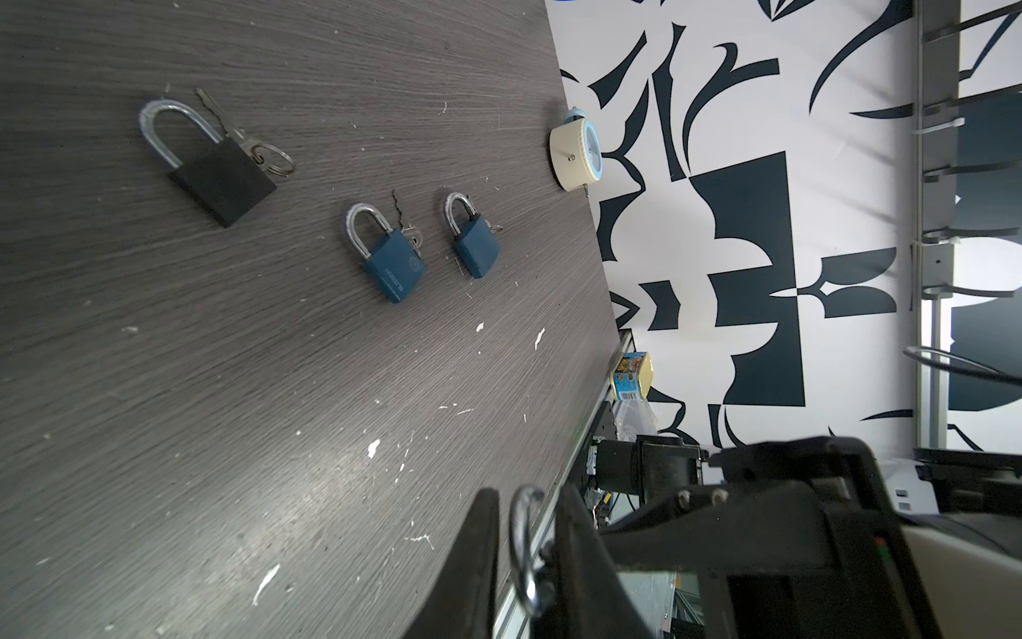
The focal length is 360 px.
check: width of the dark grey padlock @ (x=221, y=178) < 0.015 metres? (Y/N) -> N
Depth of the dark grey padlock @ (x=221, y=178) from the viewer, in metres? -> Around 0.169 metres
